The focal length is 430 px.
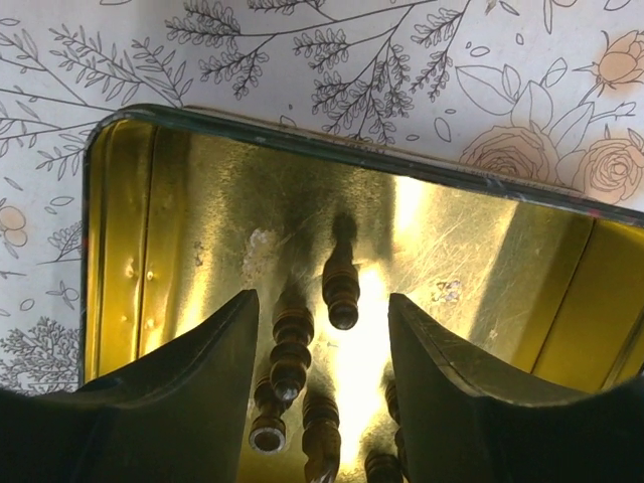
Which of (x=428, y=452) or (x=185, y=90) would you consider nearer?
(x=428, y=452)

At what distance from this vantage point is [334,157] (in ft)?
0.353

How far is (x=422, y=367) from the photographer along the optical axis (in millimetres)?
93

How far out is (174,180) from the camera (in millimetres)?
159

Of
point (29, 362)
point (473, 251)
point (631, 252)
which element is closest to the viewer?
point (631, 252)

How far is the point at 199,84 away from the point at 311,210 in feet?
0.195

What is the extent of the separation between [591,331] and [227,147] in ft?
0.483

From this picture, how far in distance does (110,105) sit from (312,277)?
0.097 meters

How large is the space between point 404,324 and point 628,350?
0.266 feet

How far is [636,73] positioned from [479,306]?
10.2 cm

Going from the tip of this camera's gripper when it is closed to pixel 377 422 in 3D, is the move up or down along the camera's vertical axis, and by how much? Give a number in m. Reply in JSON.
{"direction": "down", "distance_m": 0.061}

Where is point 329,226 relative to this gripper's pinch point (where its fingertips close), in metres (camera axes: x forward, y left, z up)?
(0.016, -0.002, 0.026)

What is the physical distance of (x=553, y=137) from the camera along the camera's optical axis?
0.158m

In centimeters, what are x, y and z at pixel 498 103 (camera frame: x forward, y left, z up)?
(15.4, -6.4, 5.0)

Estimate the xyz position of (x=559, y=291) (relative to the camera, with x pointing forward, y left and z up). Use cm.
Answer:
(17.2, -9.7, -2.0)

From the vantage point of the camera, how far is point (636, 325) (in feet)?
0.438

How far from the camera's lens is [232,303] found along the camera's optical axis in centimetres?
12.7

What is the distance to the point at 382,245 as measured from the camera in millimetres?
167

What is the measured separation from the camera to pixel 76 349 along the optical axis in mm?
188

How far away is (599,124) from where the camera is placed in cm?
15.6

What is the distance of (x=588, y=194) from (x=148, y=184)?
0.167m

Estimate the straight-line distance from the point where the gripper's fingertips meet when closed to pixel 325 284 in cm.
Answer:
1.7

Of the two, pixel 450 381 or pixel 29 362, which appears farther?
pixel 29 362

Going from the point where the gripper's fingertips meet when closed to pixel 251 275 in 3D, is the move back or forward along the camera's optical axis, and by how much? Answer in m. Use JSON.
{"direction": "forward", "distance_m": 0.022}

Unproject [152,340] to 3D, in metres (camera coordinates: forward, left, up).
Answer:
(0.181, 0.071, -0.041)

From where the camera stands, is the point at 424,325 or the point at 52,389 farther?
the point at 52,389

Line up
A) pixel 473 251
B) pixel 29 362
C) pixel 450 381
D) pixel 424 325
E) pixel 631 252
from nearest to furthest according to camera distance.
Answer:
pixel 450 381 → pixel 424 325 → pixel 631 252 → pixel 473 251 → pixel 29 362
